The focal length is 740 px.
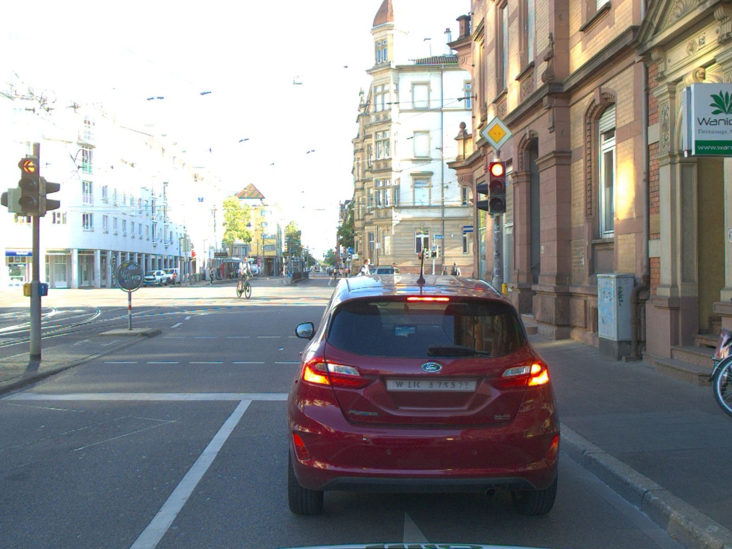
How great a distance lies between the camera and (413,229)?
206ft

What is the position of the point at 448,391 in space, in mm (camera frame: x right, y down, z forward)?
(471, 634, 4195)

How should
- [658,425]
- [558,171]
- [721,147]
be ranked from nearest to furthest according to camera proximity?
[658,425], [721,147], [558,171]

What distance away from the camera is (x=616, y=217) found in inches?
476

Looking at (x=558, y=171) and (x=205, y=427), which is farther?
(x=558, y=171)

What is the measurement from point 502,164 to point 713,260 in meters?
9.51

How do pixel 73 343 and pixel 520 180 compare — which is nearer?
pixel 73 343

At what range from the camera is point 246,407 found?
8.24 m

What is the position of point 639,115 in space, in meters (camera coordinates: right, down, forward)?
(4.19, -2.31, 11.19)

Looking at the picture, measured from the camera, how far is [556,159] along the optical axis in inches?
572

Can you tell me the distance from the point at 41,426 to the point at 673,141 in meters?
8.52

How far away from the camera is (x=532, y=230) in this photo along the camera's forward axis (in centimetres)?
1732

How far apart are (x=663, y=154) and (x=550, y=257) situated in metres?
4.94

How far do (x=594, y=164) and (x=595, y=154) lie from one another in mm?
170

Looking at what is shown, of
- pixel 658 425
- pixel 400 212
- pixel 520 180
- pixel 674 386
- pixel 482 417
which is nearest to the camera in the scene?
pixel 482 417

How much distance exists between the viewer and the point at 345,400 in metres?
4.20

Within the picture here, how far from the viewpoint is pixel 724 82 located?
882cm

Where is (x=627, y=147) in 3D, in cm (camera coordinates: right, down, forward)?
(420, -195, 1176)

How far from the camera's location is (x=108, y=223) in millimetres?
71876

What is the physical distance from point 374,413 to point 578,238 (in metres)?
10.9

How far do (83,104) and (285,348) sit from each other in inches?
2337

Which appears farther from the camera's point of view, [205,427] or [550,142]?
[550,142]

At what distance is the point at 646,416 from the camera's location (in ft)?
23.7
